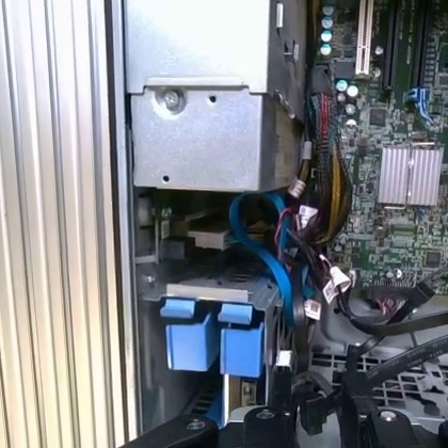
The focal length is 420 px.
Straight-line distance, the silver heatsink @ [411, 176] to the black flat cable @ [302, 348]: 0.153 meters.
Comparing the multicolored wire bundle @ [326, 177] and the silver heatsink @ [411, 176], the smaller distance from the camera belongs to the multicolored wire bundle.
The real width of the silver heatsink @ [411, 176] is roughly 0.043 meters.
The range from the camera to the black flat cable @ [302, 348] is 0.256 meters.
